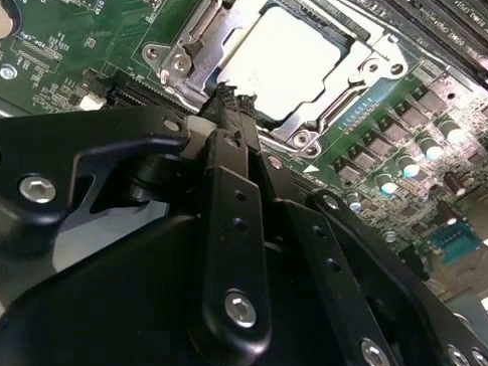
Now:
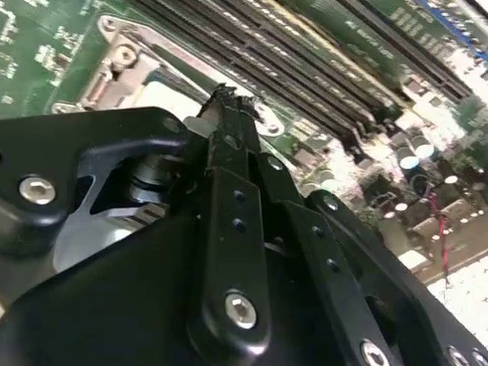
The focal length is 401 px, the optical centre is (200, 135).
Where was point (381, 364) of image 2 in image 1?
on the gripper
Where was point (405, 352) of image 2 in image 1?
on the gripper
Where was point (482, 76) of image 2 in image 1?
out of view
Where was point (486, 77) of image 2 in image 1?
out of view
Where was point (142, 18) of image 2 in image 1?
out of view
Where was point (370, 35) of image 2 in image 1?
out of view
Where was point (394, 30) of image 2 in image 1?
out of view
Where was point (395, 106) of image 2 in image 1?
out of view
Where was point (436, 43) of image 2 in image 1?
out of view
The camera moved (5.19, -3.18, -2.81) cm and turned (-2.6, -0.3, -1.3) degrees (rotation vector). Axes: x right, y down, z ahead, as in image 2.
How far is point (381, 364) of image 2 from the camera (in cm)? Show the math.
In image 1: it moves with the camera, so can't triangulate
Depth by eye ≈ 6.4 cm
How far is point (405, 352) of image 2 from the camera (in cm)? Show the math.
In image 1: it moves with the camera, so can't triangulate
Depth by eye ≈ 8.3 cm
